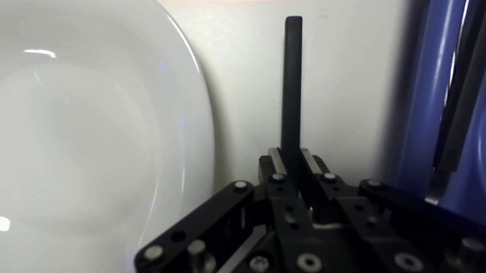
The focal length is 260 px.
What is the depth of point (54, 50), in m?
0.168
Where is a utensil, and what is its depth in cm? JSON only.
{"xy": [292, 83], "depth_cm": 16.2}
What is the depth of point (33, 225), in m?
0.184
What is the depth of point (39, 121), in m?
0.177
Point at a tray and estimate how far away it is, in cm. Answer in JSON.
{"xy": [425, 113], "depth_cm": 12.4}
